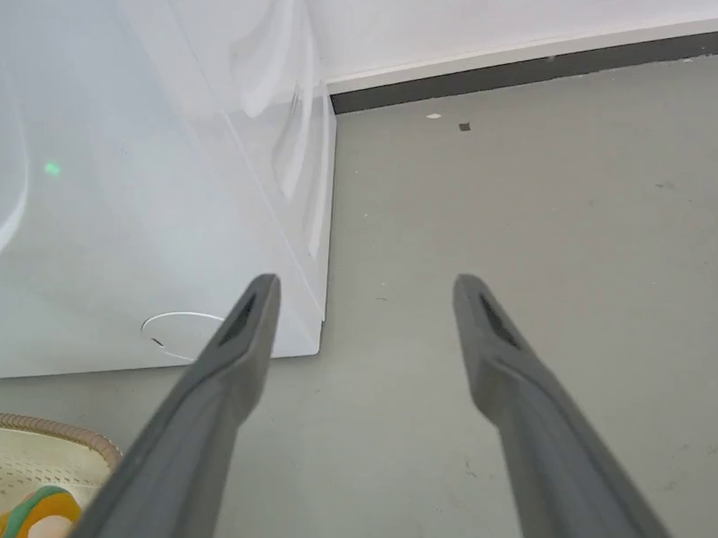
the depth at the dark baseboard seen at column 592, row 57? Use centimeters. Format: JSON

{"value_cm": 71.6}

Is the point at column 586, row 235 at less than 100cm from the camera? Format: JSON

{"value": true}

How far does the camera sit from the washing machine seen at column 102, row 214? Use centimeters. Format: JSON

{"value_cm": 30.7}

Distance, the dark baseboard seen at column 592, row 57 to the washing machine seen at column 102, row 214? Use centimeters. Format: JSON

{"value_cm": 77.1}

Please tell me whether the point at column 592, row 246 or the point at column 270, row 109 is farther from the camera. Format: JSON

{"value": "point at column 592, row 246"}

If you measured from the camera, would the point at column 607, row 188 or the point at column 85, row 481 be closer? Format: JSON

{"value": "point at column 85, row 481"}

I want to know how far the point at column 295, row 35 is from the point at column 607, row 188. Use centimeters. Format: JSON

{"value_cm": 46.3}

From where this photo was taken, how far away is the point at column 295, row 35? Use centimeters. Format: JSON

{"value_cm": 55.8}

